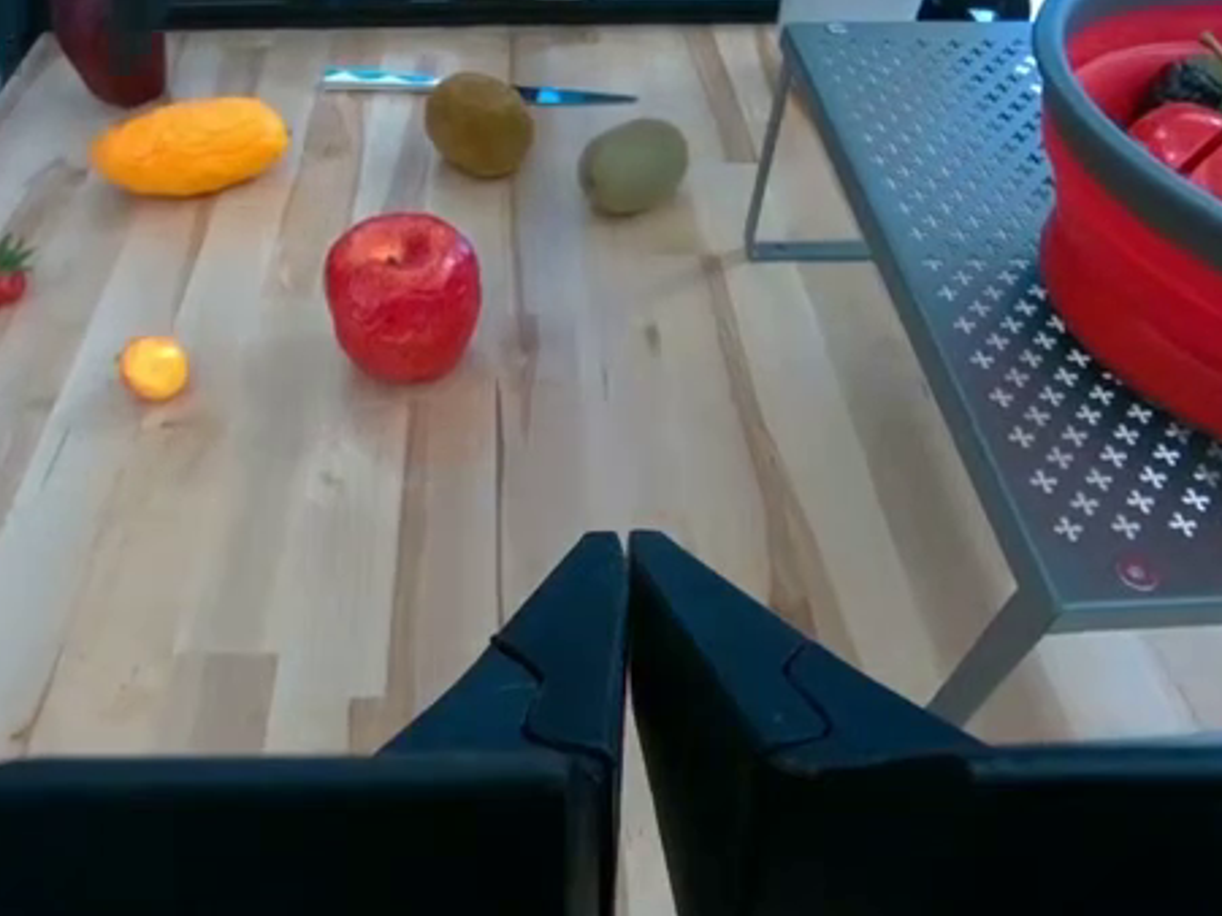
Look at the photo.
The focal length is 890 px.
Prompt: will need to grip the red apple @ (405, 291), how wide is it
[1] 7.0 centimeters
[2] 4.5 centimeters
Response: 1

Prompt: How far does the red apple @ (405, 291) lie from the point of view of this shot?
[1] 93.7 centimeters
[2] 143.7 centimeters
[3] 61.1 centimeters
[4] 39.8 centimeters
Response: 4

